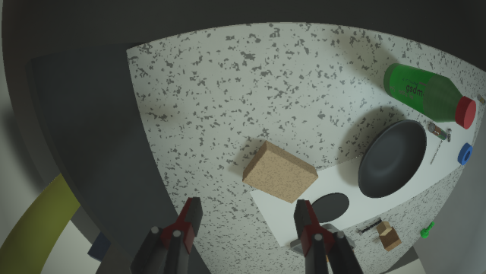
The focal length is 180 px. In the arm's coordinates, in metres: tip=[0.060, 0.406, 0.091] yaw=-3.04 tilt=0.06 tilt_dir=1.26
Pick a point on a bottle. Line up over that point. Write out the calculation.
Bottle: pixel (429, 94)
Where the gripper would land: (252, 129)
Gap right in the picture ≈ 0.187 m
Gap up in the picture ≈ 0.090 m
Picture right, in the arm's axes = (cos(yaw), sin(yaw)) = (cos(-3.04), sin(-3.04)) = (-0.995, -0.101)
Picture up, in the arm's axes = (-sin(yaw), cos(yaw)) = (0.101, -0.995)
Move = gap right × picture right + gap up × picture up = 0.187 × (-0.995, -0.101) + 0.090 × (0.101, -0.995) = (-0.177, -0.108) m
Goal = tip + move = (0.060, 0.406) + (-0.177, -0.108) = (-0.117, 0.298) m
Distance to move = √((-0.177)² + (-0.108)²) = 0.207 m
Lined up already (within 0.02 m)? 0.207 ≥ 0.02, so no
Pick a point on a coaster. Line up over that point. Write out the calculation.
Coaster: pixel (330, 206)
Where the gripper would land: (252, 129)
Gap right in the picture ≈ 0.155 m
Gap up in the picture ≈ -0.153 m
Picture right, in the arm's axes = (cos(yaw), sin(yaw)) = (cos(-3.04), sin(-3.04)) = (-0.995, -0.101)
Picture up, in the arm's axes = (-sin(yaw), cos(yaw)) = (0.101, -0.995)
Move = gap right × picture right + gap up × picture up = 0.155 × (-0.995, -0.101) + (-0.153) × (0.101, -0.995) = (-0.170, 0.137) m
Goal = tip + move = (0.060, 0.406) + (-0.170, 0.137) = (-0.110, 0.543) m
Distance to move = √((-0.170)² + 0.137²) = 0.218 m
Lined up already (within 0.02 m)? 0.218 ≥ 0.02, so no
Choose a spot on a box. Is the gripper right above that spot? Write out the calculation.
Box: pixel (279, 173)
Where the gripper would land: (252, 129)
Gap right in the picture ≈ 0.039 m
Gap up in the picture ≈ -0.052 m
Picture right, in the arm's axes = (cos(yaw), sin(yaw)) = (cos(-3.04), sin(-3.04)) = (-0.995, -0.101)
Picture up, in the arm's axes = (-sin(yaw), cos(yaw)) = (0.101, -0.995)
Move = gap right × picture right + gap up × picture up = 0.039 × (-0.995, -0.101) + (-0.052) × (0.101, -0.995) = (-0.044, 0.048) m
Goal = tip + move = (0.060, 0.406) + (-0.044, 0.048) = (0.016, 0.454) m
Distance to move = √((-0.044)² + 0.048²) = 0.065 m
Lined up (within 0.02 m)? 0.065 ≥ 0.02, so no
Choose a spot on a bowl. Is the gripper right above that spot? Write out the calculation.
Bowl: pixel (392, 158)
Where the gripper would land: (252, 129)
Gap right in the picture ≈ 0.255 m
Gap up in the picture ≈ -0.044 m
Picture right, in the arm's axes = (cos(yaw), sin(yaw)) = (cos(-3.04), sin(-3.04)) = (-0.995, -0.101)
Picture up, in the arm's axes = (-sin(yaw), cos(yaw)) = (0.101, -0.995)
Move = gap right × picture right + gap up × picture up = 0.255 × (-0.995, -0.101) + (-0.044) × (0.101, -0.995) = (-0.258, 0.018) m
Goal = tip + move = (0.060, 0.406) + (-0.258, 0.018) = (-0.198, 0.424) m
Distance to move = √((-0.258)² + 0.018²) = 0.259 m
Lined up (within 0.02 m)? 0.259 ≥ 0.02, so no
